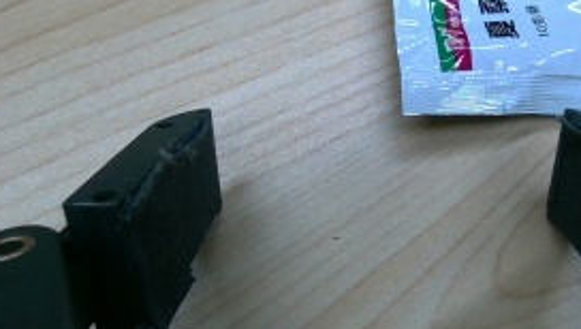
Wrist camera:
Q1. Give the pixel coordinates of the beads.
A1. not in view

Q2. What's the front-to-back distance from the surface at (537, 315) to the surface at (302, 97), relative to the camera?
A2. roughly 1.0 inches

